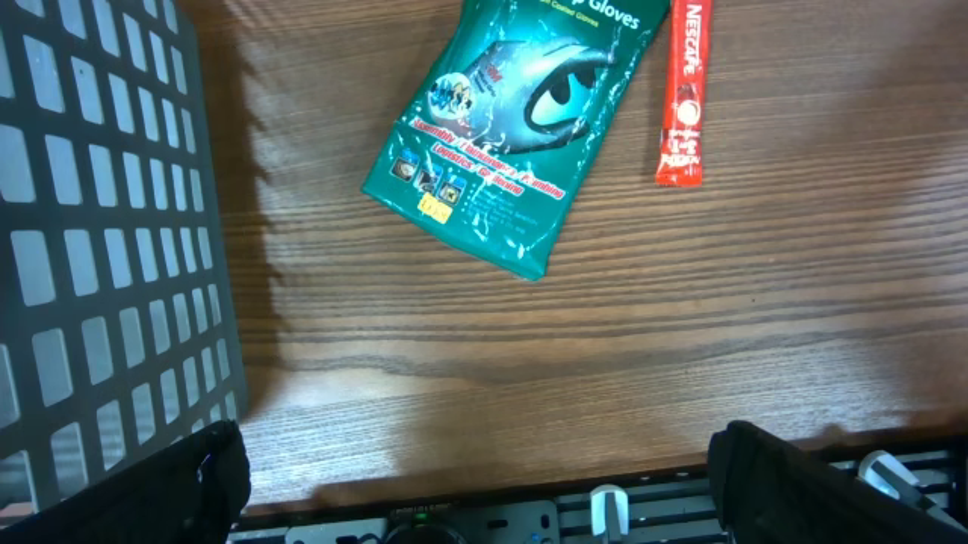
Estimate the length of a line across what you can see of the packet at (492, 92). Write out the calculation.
Physical size ≈ 12.6 cm
Edges: (434, 65), (601, 142)
Size in the image = √((601 − 434)² + (142 − 65)²) = 184 px
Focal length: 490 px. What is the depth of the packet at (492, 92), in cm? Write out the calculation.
Depth = focal length × physical size / size in the image = 490 × 12.6 / 184 = 33.6 cm
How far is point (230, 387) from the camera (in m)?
0.319
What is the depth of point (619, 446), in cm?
37.6
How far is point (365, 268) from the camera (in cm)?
35.9
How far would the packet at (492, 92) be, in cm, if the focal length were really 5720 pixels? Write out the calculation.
Depth = focal length × physical size / size in the image = 5720 × 12.6 / 184 = 391.7 cm
